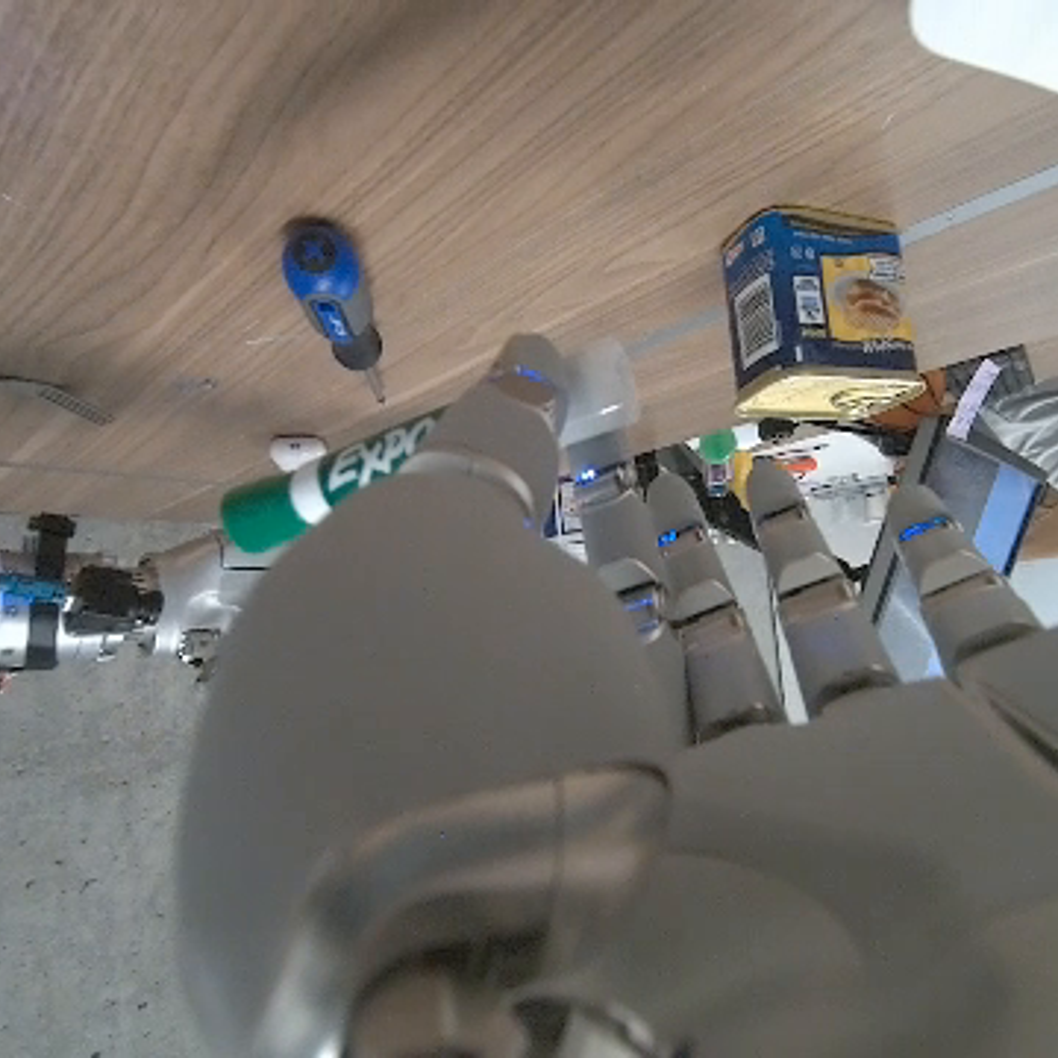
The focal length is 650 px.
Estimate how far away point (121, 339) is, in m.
0.38
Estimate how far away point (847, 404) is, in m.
0.36
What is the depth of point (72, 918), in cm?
75.4
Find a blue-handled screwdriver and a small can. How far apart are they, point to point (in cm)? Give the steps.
Blue-handled screwdriver: pixel (324, 268), depth ≈ 28.8 cm
Small can: pixel (812, 260), depth ≈ 32.3 cm
Offset across the image ≈ 22.8 cm
Depth offset = 32.3 − 28.8 = 3.5 cm
Distance = √(offset across the image² + depth offset²) = √(22.8² + 3.5²) = 23.1 cm
